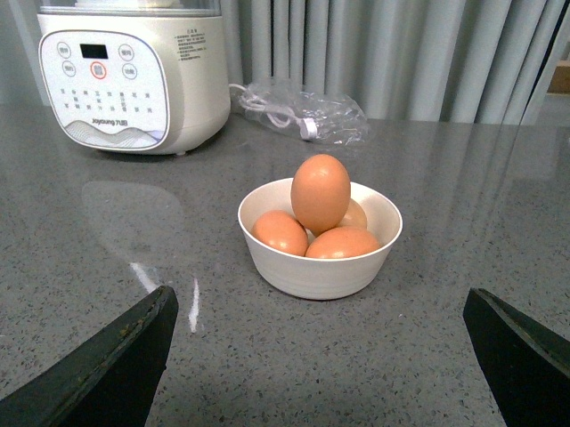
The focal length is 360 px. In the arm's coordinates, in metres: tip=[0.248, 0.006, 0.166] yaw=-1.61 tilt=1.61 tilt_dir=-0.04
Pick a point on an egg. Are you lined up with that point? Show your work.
Egg: at (319, 191)
Going straight down, the gripper lands: below the image
Gap right in the image ~ 0.012 m
Gap up in the image ~ 0.142 m
Image right, in the arm's axes = (cos(yaw), sin(yaw)) = (cos(-1.61), sin(-1.61)) = (-0.039, -0.999)
Image up, in the arm's axes = (-sin(yaw), cos(yaw)) = (0.999, -0.039)
Move = gap right * image right + gap up * image up = 0.012 * (-0.039, -0.999) + 0.142 * (0.999, -0.039) = (0.141, -0.018) m
Goal = tip + move = (0.248, 0.006) + (0.141, -0.018) = (0.389, -0.012) m
Distance to move = sqrt(0.141**2 + (-0.018)**2) = 0.142 m
Lined up (within 0.02 m)? 0.142 >= 0.02, so no
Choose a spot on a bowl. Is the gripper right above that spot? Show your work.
Bowl: at (321, 272)
Going straight down, the gripper lands: below the image
Gap right in the image ~ 0.012 m
Gap up in the image ~ 0.103 m
Image right, in the arm's axes = (cos(yaw), sin(yaw)) = (cos(-1.61), sin(-1.61)) = (-0.039, -0.999)
Image up, in the arm's axes = (-sin(yaw), cos(yaw)) = (0.999, -0.039)
Move = gap right * image right + gap up * image up = 0.012 * (-0.039, -0.999) + 0.103 * (0.999, -0.039) = (0.102, -0.016) m
Goal = tip + move = (0.248, 0.006) + (0.102, -0.016) = (0.350, -0.010) m
Distance to move = sqrt(0.102**2 + (-0.016)**2) = 0.103 m
Lined up (within 0.02 m)? 0.103 >= 0.02, so no
